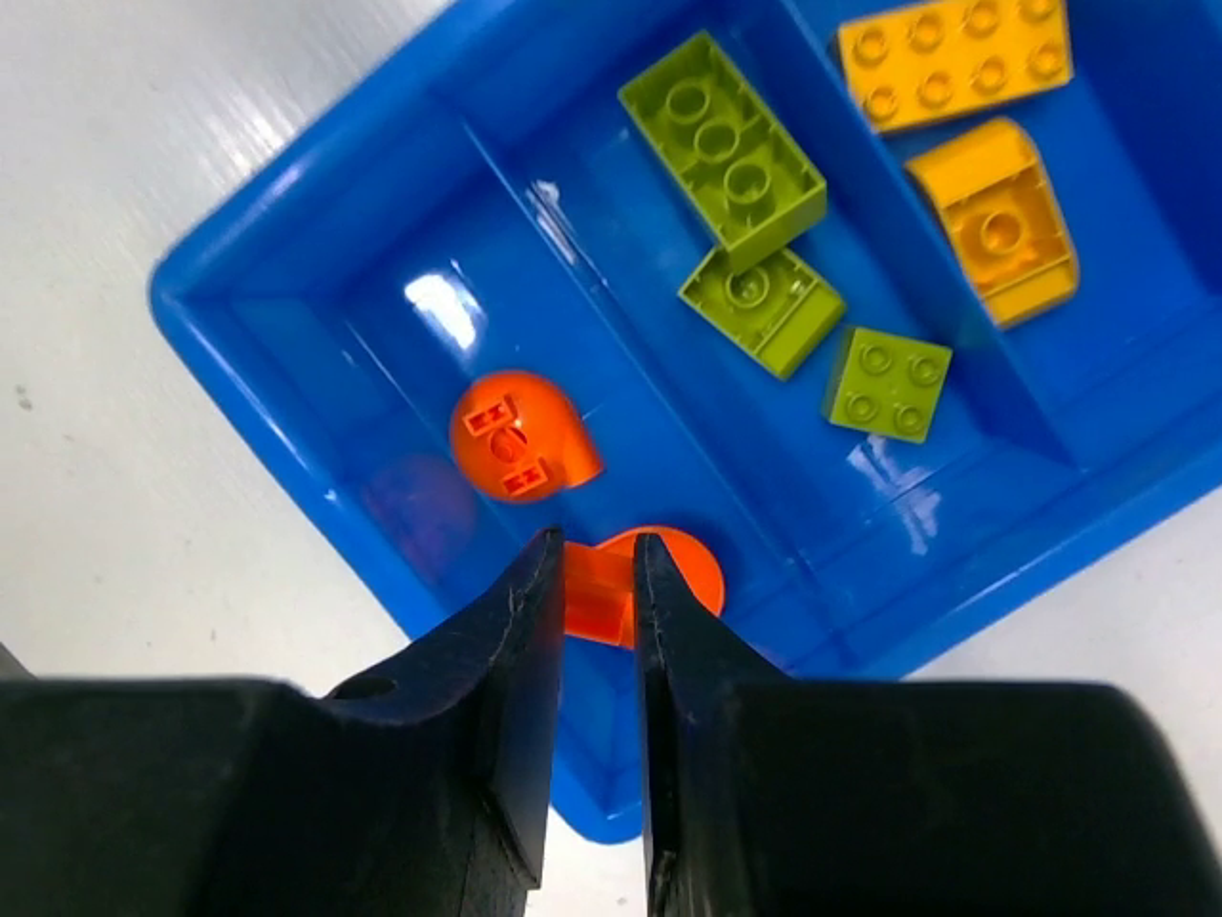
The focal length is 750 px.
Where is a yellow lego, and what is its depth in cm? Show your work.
Position in the image: (986, 186)
Edges: (960, 136), (1046, 308)
Apparent size = sqrt((1046 - 960)**2 + (308 - 136)**2) = 192 px
Real size ~ 6.0 cm
Depth = focal length * real size / apparent size = 750 * 6.0 / 192 = 23.4 cm
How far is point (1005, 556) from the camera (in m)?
0.197
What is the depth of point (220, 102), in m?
0.255
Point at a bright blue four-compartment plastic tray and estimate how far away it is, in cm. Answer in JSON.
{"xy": [478, 218], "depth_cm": 25.5}
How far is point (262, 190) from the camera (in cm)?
17.8
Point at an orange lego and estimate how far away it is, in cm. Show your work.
Position in the image: (520, 440)
Edges: (488, 377), (545, 496)
Apparent size = sqrt((545 - 488)**2 + (496 - 377)**2) = 132 px
Real size ~ 4.6 cm
Depth = focal length * real size / apparent size = 750 * 4.6 / 132 = 26.1 cm
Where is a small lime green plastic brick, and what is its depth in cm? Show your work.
Position in the image: (715, 134)
Edges: (666, 57), (789, 241)
Apparent size = sqrt((789 - 666)**2 + (241 - 57)**2) = 221 px
Real size ~ 6.6 cm
Depth = focal length * real size / apparent size = 750 * 6.6 / 221 = 22.4 cm
